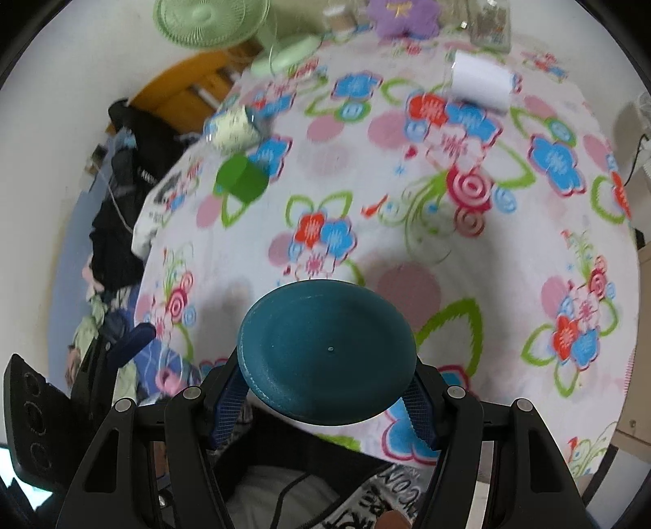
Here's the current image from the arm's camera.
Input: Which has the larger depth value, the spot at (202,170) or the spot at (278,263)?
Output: the spot at (202,170)
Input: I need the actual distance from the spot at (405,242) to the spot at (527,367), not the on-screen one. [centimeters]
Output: 15.8 cm
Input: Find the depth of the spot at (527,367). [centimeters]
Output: 14.7 cm
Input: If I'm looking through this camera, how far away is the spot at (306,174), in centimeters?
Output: 27.3 cm
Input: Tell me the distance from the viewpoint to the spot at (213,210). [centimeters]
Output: 32.6 cm
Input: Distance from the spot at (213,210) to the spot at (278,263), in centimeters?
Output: 15.2 cm
